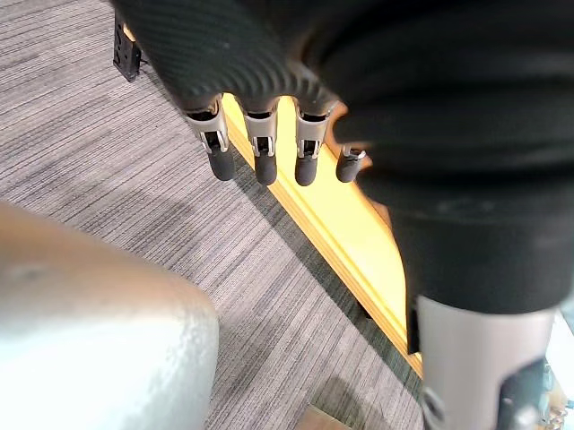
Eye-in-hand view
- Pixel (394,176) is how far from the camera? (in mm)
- Around 64 mm.
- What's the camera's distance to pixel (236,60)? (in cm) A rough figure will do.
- The depth is 7 cm.
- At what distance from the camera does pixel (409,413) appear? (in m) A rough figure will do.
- Approximately 0.76 m.
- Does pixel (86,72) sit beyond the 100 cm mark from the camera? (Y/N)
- N
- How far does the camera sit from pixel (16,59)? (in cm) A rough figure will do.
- 43 cm from the camera.
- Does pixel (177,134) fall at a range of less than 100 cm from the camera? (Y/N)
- Y
